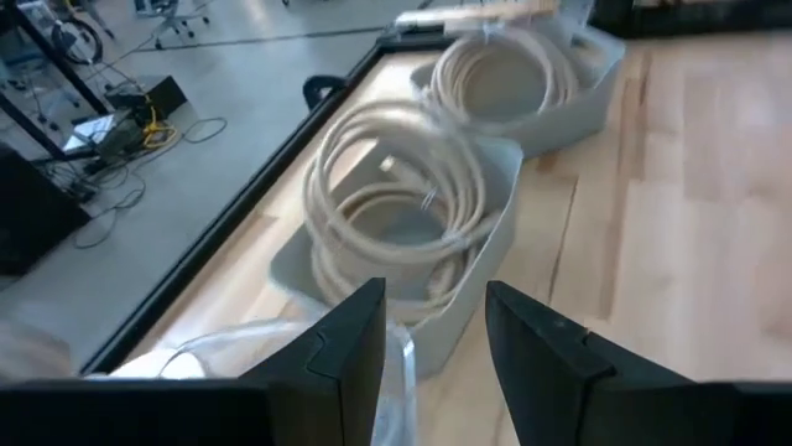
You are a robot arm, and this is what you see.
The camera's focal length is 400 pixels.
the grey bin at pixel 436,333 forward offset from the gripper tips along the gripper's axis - 12.8 cm
